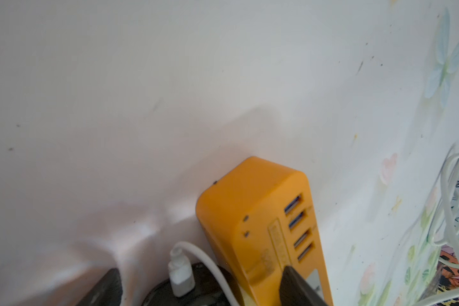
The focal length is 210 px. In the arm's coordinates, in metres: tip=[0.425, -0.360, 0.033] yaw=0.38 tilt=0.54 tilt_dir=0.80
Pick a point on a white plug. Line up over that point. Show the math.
White plug: pixel (181, 274)
Spot straight below the gripper: (196, 270)
Error right in the picture ≈ -0.007 m
Error up in the picture ≈ 0.001 m
Picture right, in the arm's axes = (cos(yaw), sin(yaw)) = (cos(0.38), sin(0.38)) = (0.929, 0.371)
Picture up, in the arm's axes = (-sin(yaw), cos(yaw)) = (-0.371, 0.929)
Move = error right × picture right + error up × picture up = -0.007 × (0.929, 0.371) + 0.001 × (-0.371, 0.929) = (-0.007, -0.002) m
Goal = tip + move = (0.425, -0.360) + (-0.007, -0.002) = (0.418, -0.362) m
Length of the move = √((-0.007)² + (-0.002)²) = 0.007 m
Lined up before the move (within 0.02 m)? 0.007 < 0.02, so yes
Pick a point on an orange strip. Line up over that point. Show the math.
Orange strip: pixel (255, 212)
Spot straight below the gripper: (196, 270)
Error right in the picture ≈ 0.023 m
Error up in the picture ≈ 0.028 m
Picture right, in the arm's axes = (cos(yaw), sin(yaw)) = (cos(0.38), sin(0.38)) = (0.929, 0.371)
Picture up, in the arm's axes = (-sin(yaw), cos(yaw)) = (-0.371, 0.929)
Move = error right × picture right + error up × picture up = 0.023 × (0.929, 0.371) + 0.028 × (-0.371, 0.929) = (0.011, 0.035) m
Goal = tip + move = (0.425, -0.360) + (0.011, 0.035) = (0.436, -0.325) m
Length of the move = √(0.011² + 0.035²) = 0.037 m
Lined up before the move (within 0.02 m)? 0.037 ≥ 0.02, so no
